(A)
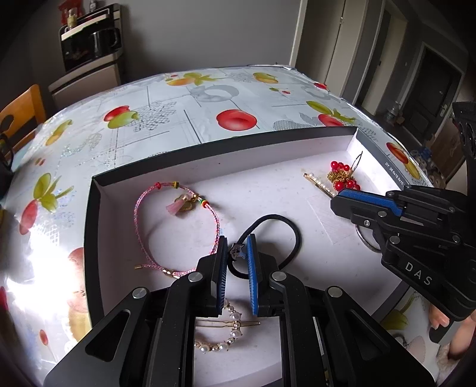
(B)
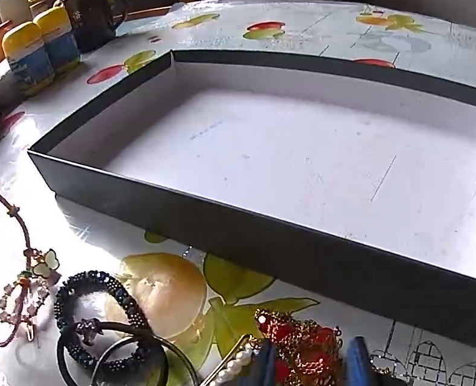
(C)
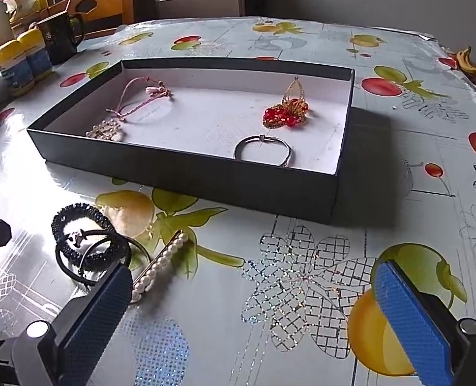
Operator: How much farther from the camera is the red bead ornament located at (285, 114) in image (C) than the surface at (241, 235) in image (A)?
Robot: 0.134 metres
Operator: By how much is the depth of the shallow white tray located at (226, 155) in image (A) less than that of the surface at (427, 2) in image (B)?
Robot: 0.960 metres
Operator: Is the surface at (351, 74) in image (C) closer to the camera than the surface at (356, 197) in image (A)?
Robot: no
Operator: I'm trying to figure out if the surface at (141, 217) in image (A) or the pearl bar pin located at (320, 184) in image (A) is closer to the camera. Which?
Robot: the surface at (141, 217) in image (A)
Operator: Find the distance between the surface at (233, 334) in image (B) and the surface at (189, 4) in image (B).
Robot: 0.712 metres
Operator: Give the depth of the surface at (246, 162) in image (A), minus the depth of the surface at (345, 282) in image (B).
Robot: 0.028 metres
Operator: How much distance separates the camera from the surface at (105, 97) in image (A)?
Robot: 0.290 metres
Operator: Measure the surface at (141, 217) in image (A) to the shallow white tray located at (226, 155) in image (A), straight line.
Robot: 0.089 metres
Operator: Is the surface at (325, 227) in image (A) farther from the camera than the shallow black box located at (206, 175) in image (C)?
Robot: no
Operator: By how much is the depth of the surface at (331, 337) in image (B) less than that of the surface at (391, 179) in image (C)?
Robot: 0.080 metres
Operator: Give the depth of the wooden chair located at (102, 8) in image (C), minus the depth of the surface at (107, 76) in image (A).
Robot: 0.193 metres
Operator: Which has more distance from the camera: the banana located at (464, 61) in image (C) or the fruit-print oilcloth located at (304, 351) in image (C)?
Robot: the banana
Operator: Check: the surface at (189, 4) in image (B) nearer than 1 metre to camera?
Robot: yes
